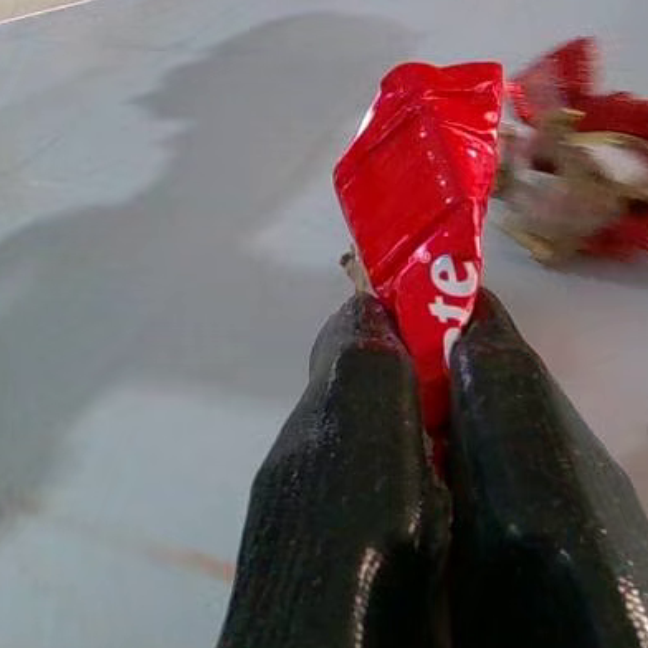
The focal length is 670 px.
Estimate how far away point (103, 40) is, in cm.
34.9
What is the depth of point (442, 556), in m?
0.07
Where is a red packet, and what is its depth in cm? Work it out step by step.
Position in the image: (415, 172)
Endpoints: (351, 231), (480, 250)
Size in the image = sqrt((480 - 351)**2 + (250 - 231)**2) = 130 px
Actual size ~ 1.8 cm
Distance = focal length * actual size / size in the image = 670 * 1.8 / 130 = 9.3 cm
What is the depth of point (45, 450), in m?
0.17
